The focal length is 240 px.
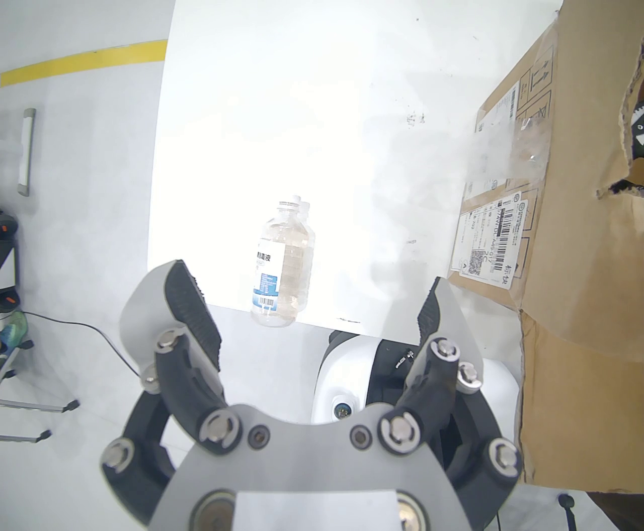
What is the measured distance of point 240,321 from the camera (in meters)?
1.035

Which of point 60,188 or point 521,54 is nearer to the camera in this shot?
point 521,54

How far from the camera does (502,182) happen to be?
0.739 ft

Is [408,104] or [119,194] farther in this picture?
[119,194]

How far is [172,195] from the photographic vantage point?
1.300 feet

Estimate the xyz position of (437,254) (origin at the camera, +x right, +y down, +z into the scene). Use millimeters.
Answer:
(175, -18, 335)

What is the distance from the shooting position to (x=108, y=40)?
3.347 feet

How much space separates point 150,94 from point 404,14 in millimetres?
1185

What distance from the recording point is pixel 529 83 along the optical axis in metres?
0.189

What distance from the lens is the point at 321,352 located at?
98.0 cm

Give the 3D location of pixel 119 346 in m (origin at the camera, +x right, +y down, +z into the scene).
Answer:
(-0.987, 0.406, 1.180)

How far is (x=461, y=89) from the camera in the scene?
12.09 inches

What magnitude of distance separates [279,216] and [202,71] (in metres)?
0.282

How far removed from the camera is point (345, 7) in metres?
0.320

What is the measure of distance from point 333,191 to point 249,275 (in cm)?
18.4

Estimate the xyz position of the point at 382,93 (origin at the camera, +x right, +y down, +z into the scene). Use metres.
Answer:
(0.097, -0.242, 0.325)

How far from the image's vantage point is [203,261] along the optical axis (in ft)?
1.307

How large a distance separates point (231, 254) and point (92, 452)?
1.874 metres

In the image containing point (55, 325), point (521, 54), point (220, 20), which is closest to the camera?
point (521, 54)

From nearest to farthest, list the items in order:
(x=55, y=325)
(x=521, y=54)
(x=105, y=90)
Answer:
(x=521, y=54)
(x=105, y=90)
(x=55, y=325)

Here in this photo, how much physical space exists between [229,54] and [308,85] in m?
0.141

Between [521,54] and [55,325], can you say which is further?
[55,325]

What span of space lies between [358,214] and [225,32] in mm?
358
